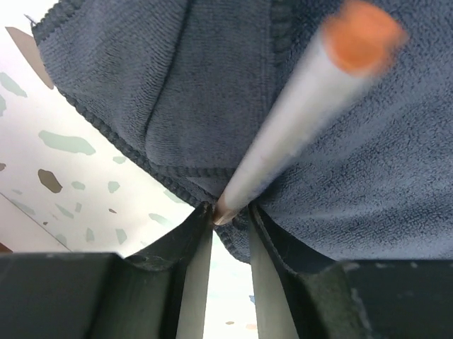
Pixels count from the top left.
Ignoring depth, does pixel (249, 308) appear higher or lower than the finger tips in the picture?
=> Pixel (249, 308) is lower in the picture.
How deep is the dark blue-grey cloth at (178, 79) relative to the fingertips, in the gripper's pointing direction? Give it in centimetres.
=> 1.9cm more.
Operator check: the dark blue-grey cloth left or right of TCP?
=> Left.
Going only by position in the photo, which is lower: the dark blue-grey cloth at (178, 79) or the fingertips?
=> The fingertips are lower in the photo.
